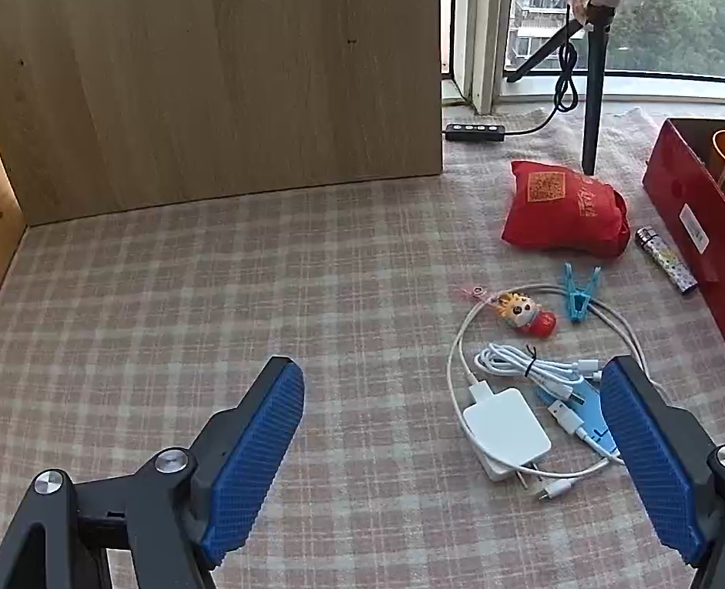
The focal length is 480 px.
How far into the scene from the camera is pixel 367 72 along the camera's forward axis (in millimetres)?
413

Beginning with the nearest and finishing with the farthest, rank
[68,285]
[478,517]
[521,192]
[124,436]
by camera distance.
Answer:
[478,517]
[124,436]
[521,192]
[68,285]

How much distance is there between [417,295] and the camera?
1.333ft

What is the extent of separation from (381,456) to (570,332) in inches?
7.19

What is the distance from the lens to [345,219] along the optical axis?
18.42 inches

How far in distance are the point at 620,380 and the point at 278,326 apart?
335mm

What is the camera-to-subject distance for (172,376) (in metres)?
0.386

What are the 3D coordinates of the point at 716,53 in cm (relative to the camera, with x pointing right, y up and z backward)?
(53.2, 36.3, -50.4)

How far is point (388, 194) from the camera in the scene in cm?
48.1

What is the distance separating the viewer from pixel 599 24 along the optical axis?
381 millimetres

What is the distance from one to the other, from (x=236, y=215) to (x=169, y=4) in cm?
22.9

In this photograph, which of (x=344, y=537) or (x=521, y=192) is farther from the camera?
(x=521, y=192)

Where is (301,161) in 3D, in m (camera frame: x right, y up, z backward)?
(-0.066, 0.136, -0.478)

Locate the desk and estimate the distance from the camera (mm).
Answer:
(229, 290), 432 mm

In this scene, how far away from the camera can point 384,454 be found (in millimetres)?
331

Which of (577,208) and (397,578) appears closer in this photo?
(397,578)

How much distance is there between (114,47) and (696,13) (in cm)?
74.7

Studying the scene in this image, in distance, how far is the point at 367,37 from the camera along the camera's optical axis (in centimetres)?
39.0
